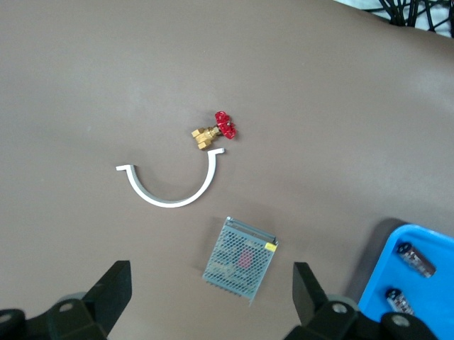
Question: how far in front of the tool tip is the red-handled brass valve located at [216, 129], along the approach
Answer: About 32.3 cm.

